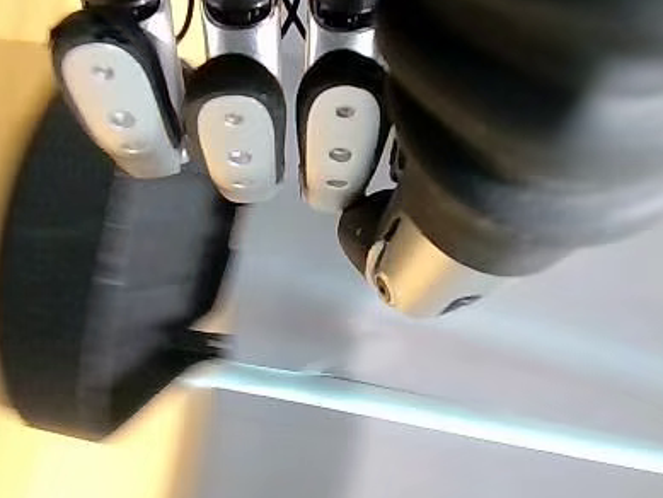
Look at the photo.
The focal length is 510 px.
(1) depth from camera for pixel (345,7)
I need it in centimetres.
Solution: 10.3
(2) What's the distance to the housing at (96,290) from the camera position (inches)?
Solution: 6.9
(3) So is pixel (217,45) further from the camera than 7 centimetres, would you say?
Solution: Yes.
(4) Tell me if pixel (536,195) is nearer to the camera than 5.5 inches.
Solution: Yes.
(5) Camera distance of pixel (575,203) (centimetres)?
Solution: 6.7
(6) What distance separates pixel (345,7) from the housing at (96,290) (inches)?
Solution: 5.1
